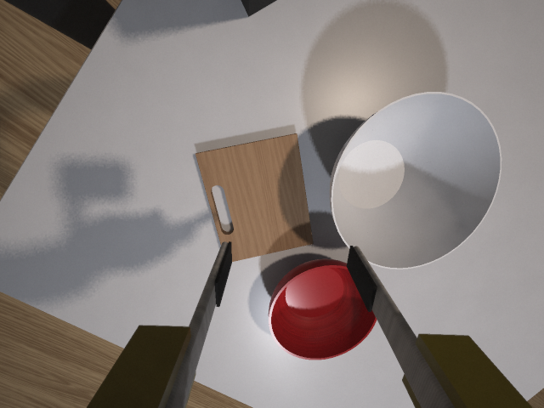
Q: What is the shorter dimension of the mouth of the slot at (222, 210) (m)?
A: 0.015 metres
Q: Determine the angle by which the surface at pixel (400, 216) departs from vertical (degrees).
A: 30 deg
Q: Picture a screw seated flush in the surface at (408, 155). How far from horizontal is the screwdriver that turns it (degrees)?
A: 32 deg
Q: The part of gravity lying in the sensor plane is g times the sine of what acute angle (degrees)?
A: 17 deg
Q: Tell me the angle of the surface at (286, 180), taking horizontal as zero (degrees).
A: 0 deg
